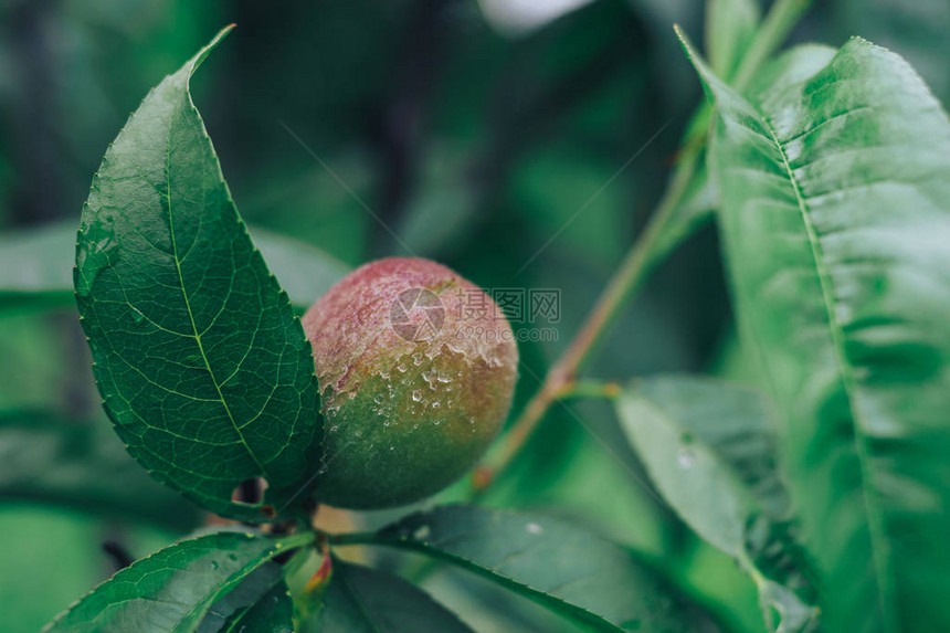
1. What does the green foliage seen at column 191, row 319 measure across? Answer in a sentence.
The true width of the green foliage seen at column 191, row 319 is 2.9cm.
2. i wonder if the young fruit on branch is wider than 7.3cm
no
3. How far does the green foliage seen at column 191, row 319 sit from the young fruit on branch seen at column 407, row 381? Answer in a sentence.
The vector from the young fruit on branch seen at column 407, row 381 to the green foliage seen at column 191, row 319 has a length of 3.3cm.
